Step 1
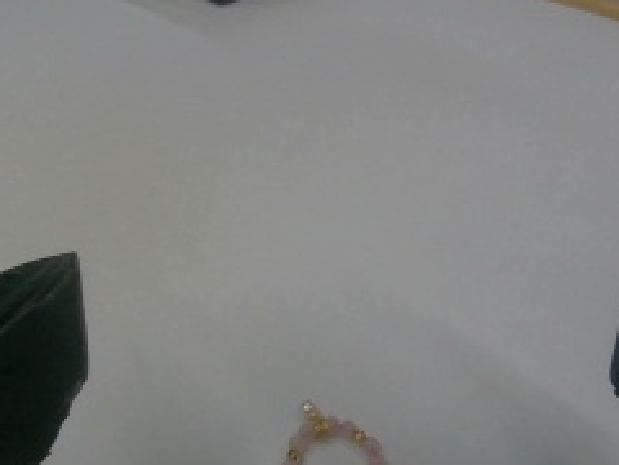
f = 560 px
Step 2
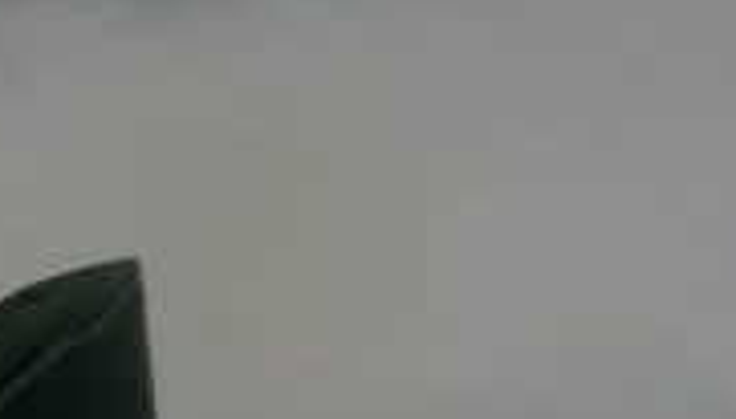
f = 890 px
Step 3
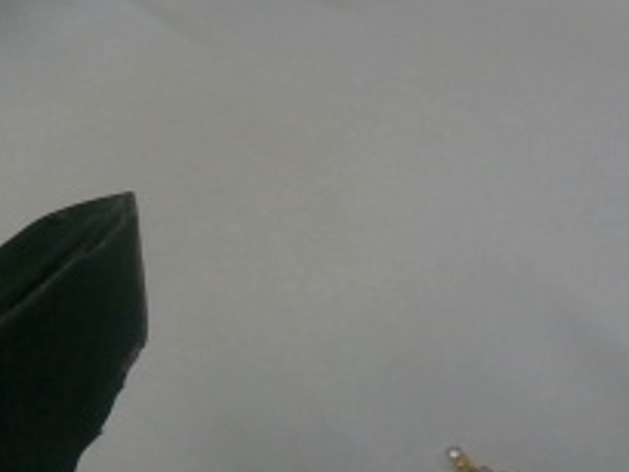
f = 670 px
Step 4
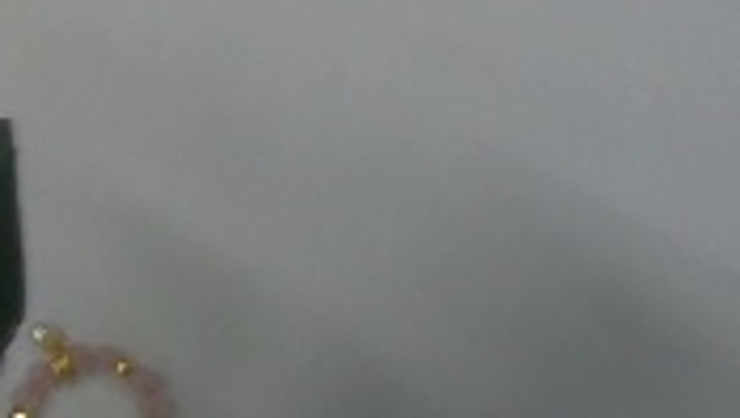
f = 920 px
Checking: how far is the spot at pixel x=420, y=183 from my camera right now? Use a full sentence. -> The camera depth at the spot at pixel x=420, y=183 is 179 mm.
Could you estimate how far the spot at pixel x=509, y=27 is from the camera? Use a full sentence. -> The camera is separated from the spot at pixel x=509, y=27 by 199 mm.
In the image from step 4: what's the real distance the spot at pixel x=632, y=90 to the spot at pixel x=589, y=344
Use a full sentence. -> Measured in 3D, the distance from the spot at pixel x=632, y=90 to the spot at pixel x=589, y=344 is 57 mm.
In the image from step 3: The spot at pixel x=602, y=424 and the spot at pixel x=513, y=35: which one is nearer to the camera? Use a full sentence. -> In the comparison between the spot at pixel x=602, y=424 and the spot at pixel x=513, y=35, the closer to the camera is the spot at pixel x=602, y=424.
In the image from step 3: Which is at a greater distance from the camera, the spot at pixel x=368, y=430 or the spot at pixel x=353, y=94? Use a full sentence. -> Measured from the camera, the farther of the spot at pixel x=368, y=430 and the spot at pixel x=353, y=94 is the spot at pixel x=353, y=94.
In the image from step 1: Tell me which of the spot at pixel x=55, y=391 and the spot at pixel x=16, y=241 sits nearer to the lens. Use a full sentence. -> Checking the spot at pixel x=55, y=391 against the spot at pixel x=16, y=241, the one with less depth is the spot at pixel x=55, y=391.
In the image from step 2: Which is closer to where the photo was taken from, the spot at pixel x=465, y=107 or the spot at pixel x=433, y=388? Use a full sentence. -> Between the spot at pixel x=465, y=107 and the spot at pixel x=433, y=388, the one closer to the camera is the spot at pixel x=433, y=388.
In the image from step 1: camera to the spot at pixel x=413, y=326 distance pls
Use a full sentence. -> The spot at pixel x=413, y=326 appears at a camera distance of 180 mm.
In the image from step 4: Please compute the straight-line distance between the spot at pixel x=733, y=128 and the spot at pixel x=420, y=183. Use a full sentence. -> A string stretched from the spot at pixel x=733, y=128 to the spot at pixel x=420, y=183 would measure 65 mm.
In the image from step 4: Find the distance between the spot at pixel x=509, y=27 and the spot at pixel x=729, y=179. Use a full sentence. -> The distance separating the spot at pixel x=509, y=27 and the spot at pixel x=729, y=179 is roughly 54 mm.
